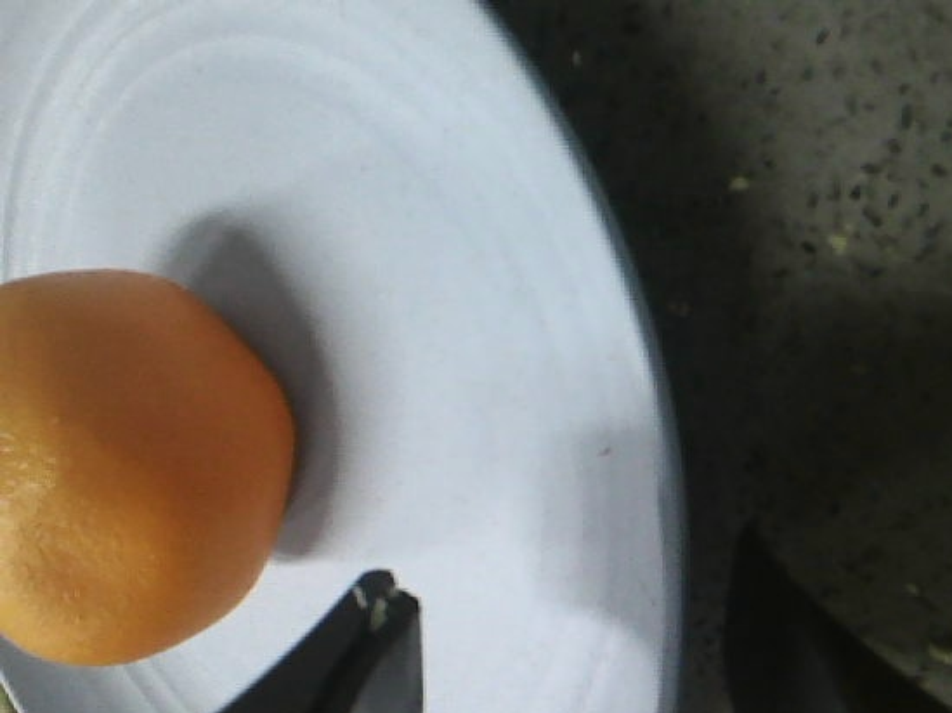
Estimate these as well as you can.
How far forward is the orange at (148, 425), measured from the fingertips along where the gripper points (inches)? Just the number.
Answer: 1.5
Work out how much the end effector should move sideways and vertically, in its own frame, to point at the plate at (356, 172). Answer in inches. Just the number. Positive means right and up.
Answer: [-1.6, 2.1]
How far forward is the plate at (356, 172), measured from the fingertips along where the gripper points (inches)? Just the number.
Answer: 2.7
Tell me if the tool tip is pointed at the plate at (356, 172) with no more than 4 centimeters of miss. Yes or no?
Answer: no
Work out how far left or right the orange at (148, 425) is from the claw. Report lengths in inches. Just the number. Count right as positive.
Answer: -2.8
